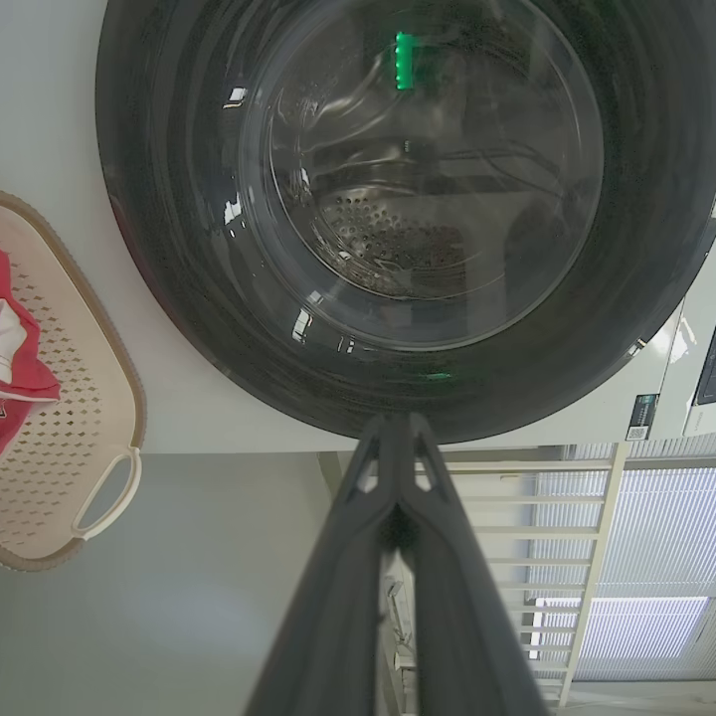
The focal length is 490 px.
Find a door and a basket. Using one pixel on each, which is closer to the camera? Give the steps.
Door: pixel (652, 248), depth ≈ 40.2 cm
Basket: pixel (87, 297), depth ≈ 49.2 cm
Comparison: 40.2 < 49.2
Answer: door
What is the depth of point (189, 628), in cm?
90.2
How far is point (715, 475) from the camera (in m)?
1.765
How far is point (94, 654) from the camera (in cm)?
65.7
